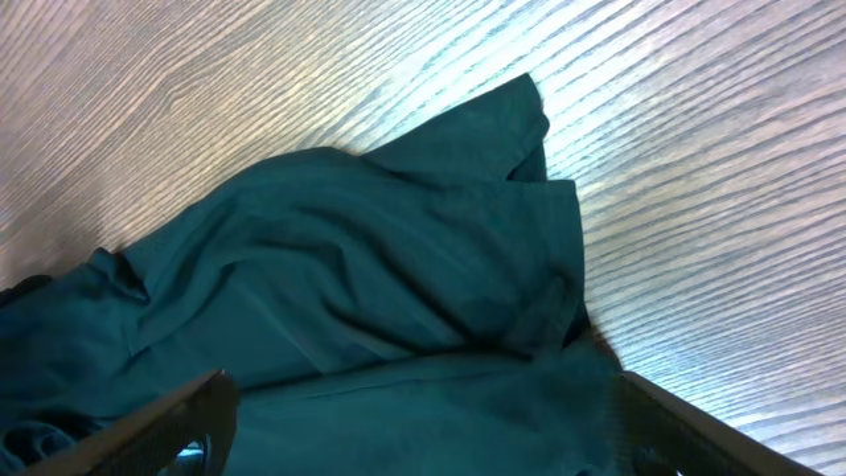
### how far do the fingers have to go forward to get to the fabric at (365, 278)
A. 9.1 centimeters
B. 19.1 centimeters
B

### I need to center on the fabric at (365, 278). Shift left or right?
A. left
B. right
A

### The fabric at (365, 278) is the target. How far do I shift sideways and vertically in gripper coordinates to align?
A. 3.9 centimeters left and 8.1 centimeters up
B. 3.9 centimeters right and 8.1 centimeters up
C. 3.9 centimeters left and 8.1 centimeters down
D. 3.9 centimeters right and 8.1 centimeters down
C

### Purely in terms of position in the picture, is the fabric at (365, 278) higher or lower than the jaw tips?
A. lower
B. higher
B

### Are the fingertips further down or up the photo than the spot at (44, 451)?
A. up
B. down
A

